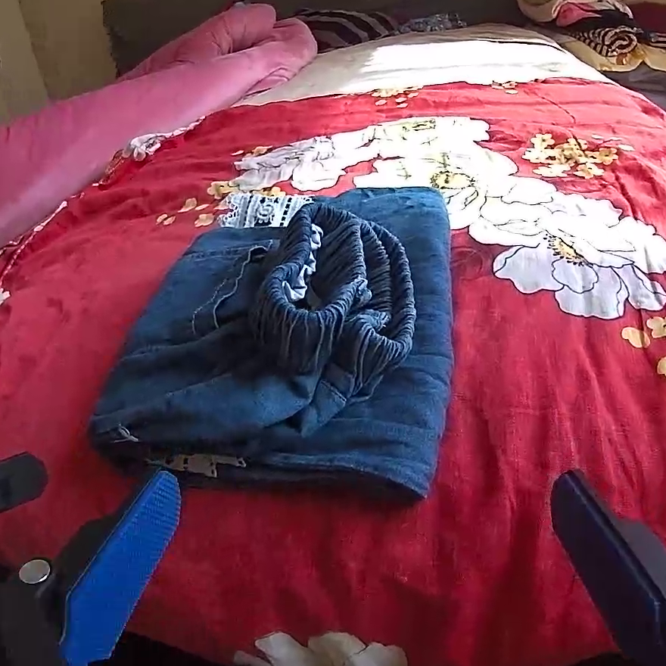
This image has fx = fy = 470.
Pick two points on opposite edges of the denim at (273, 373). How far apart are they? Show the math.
Physical size ≈ 12.5 cm
Edge pixels: (262, 481), (289, 223)
Size in the image = √((289 − 262)² + (481 − 223)²) = 259 px
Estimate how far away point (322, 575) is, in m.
0.19
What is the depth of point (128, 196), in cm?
48.9
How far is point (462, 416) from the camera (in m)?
0.21
